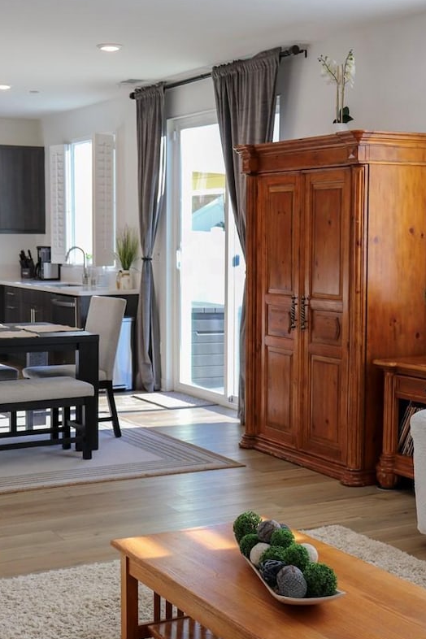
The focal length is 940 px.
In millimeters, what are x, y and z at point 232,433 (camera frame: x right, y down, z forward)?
(136, 781, 6436)

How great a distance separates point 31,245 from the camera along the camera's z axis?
35.4ft

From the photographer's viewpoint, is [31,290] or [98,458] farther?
[31,290]

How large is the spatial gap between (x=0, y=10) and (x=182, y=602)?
3.96 metres

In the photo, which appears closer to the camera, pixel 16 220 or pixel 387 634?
pixel 387 634

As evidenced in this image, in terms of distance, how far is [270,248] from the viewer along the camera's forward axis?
5.76 m

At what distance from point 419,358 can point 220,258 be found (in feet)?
9.04

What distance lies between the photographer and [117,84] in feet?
26.5

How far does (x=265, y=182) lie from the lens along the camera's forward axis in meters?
5.78

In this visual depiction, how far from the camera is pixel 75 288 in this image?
8585 millimetres

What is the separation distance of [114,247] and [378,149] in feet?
14.1

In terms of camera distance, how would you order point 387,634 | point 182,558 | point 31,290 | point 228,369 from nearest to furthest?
point 387,634, point 182,558, point 228,369, point 31,290

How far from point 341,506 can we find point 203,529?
1779mm

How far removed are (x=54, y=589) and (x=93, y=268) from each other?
586 cm

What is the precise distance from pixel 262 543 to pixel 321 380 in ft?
9.19

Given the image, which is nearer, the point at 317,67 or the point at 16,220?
the point at 317,67

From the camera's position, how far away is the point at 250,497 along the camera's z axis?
485cm

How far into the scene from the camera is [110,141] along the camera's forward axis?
8.75m

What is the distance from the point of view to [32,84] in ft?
26.6

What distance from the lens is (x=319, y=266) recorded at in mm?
5332

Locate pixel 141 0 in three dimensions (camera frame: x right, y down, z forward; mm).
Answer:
(-390, -1730, 5148)

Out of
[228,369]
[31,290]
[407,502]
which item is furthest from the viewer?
[31,290]

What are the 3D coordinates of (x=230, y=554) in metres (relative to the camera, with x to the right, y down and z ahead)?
(0.05, 0.71, 2.83)
